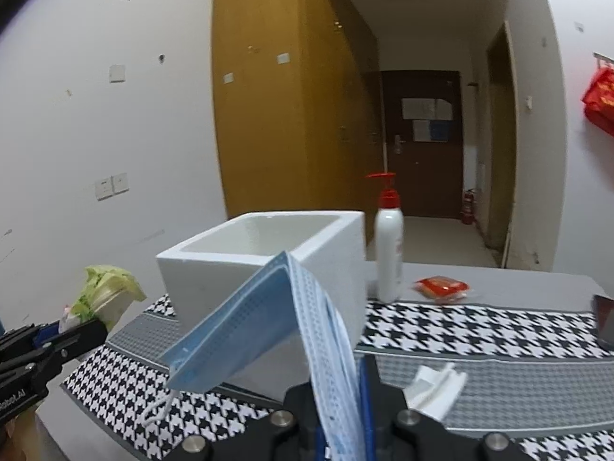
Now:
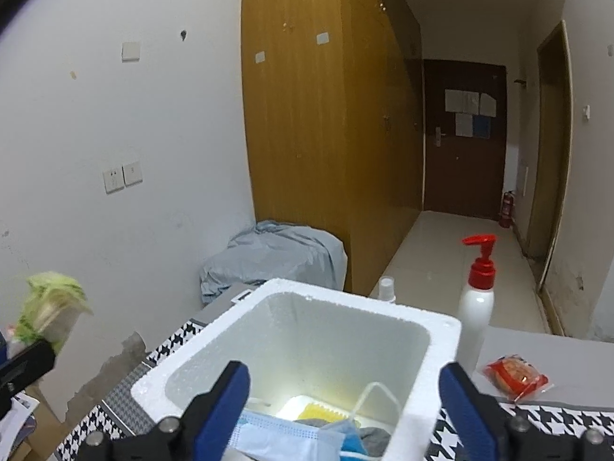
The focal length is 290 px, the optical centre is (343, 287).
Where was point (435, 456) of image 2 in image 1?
[372, 336]
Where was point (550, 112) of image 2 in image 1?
[500, 109]
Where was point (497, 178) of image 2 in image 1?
[457, 178]
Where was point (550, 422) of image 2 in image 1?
[473, 315]
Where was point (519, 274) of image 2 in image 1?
[481, 262]
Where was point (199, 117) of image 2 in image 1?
[176, 134]
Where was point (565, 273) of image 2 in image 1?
[522, 253]
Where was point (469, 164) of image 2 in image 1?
[429, 168]
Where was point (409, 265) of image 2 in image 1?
hidden
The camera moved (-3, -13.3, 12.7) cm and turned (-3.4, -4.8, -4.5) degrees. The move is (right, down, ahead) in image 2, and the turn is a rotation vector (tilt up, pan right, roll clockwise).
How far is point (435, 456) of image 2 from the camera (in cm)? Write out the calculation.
In image 1: (372, 336)
Lens distortion: too large to triangulate
Depth by eye ~ 26.0 cm
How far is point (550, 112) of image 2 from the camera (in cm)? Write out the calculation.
In image 1: (500, 109)
Lens distortion: too large to triangulate
Depth by eye ~ 164.7 cm
